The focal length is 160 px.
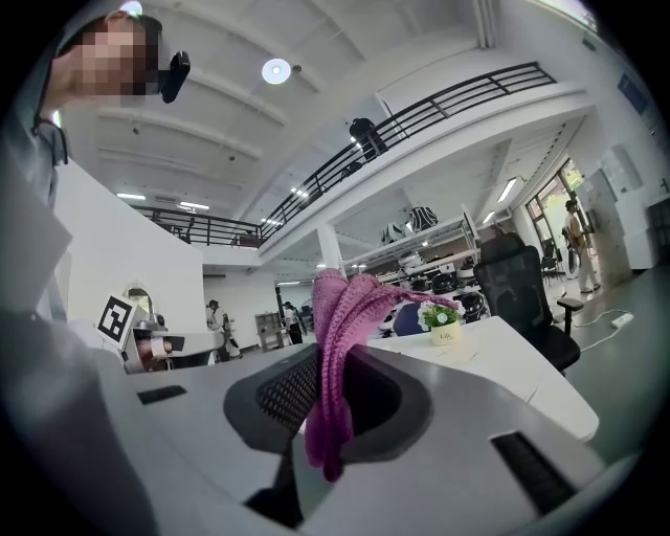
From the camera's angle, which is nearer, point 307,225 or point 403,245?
point 403,245

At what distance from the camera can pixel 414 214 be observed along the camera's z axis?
1.926 meters

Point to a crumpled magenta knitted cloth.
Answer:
[344,305]

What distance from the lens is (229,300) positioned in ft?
13.665

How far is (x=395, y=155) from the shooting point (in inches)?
71.03

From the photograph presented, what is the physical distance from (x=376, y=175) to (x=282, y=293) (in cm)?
474.6

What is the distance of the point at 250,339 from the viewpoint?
4.288m

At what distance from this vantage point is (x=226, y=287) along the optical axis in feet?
13.786

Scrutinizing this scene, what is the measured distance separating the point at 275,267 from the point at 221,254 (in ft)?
6.095

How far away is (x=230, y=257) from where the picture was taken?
362.8 cm

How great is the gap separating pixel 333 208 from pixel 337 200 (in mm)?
157

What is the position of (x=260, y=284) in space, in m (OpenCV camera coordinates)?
(-2.498, 0.624, 5.059)

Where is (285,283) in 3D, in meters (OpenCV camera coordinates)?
(-1.731, 0.618, 5.479)

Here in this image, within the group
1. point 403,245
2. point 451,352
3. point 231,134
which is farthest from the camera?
point 231,134

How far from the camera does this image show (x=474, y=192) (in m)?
2.677

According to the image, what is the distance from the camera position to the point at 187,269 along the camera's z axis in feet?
5.516

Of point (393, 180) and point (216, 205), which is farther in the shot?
point (216, 205)

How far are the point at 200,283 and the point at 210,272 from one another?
2.732m
